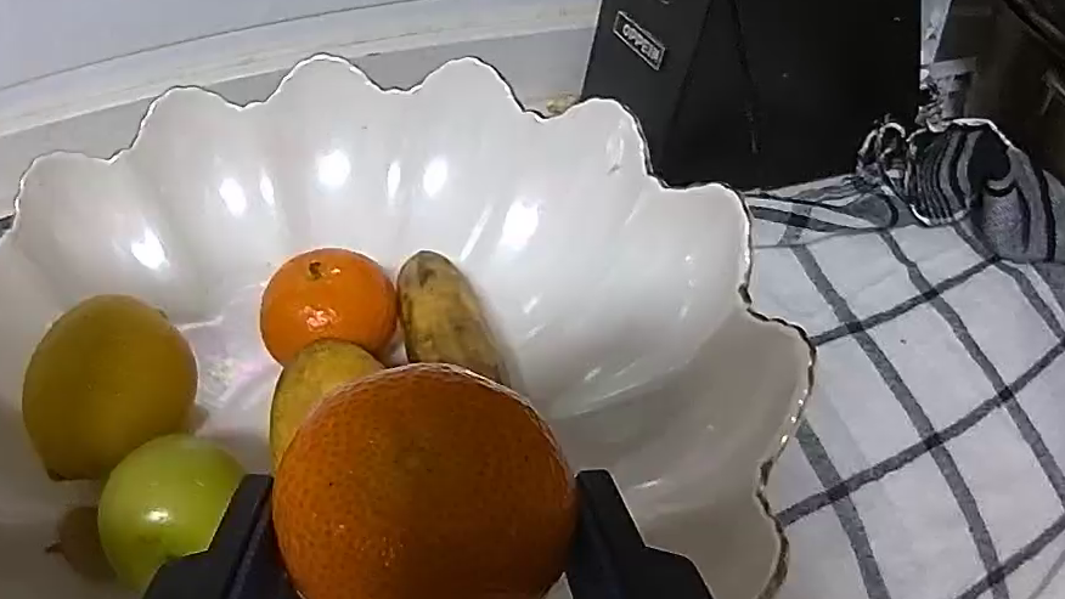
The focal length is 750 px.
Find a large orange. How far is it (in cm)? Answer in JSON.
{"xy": [422, 502], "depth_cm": 9.4}
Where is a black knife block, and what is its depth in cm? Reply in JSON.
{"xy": [760, 63], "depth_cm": 27.7}
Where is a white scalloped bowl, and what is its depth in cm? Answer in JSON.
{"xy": [610, 277], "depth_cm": 25.6}
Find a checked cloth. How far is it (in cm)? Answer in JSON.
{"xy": [982, 486], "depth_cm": 21.3}
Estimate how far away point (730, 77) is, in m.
0.28
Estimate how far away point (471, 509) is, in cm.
9.4
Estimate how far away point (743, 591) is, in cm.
14.0
